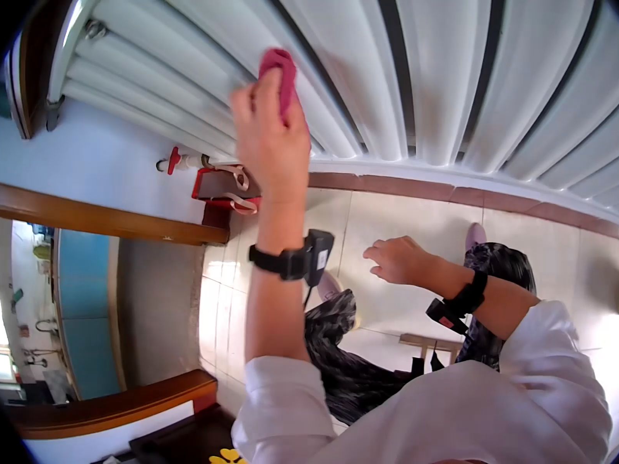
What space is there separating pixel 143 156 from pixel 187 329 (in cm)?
100.8

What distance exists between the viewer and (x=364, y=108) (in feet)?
0.870

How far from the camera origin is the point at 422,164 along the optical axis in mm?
376

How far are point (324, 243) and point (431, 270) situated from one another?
152 mm

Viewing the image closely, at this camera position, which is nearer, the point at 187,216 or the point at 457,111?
the point at 457,111

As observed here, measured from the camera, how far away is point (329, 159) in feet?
1.493

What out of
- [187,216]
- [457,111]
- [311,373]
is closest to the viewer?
[457,111]

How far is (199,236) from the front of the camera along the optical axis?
1.057m

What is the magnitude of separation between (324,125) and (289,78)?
225mm

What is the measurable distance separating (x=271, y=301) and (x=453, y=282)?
0.772ft

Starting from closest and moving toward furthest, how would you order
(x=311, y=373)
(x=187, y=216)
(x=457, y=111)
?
(x=457, y=111) → (x=311, y=373) → (x=187, y=216)

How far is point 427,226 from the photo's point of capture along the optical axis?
2.428 ft

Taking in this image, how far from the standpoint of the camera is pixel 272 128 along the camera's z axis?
187mm

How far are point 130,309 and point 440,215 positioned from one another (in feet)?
7.857

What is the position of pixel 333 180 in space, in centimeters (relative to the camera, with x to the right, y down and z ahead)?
(9.2, -20.1, 91.9)

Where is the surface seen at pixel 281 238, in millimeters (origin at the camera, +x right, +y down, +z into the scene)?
(-29, 7, 248)

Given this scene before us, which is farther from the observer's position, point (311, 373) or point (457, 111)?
point (311, 373)

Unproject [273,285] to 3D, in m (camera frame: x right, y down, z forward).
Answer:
(-0.039, 0.058, 0.255)

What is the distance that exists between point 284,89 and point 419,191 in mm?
657

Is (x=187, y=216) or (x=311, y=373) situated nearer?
(x=311, y=373)

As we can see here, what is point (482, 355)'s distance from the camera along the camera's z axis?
296mm

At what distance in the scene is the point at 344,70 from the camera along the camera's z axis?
198 mm

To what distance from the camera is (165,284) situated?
1.346 meters
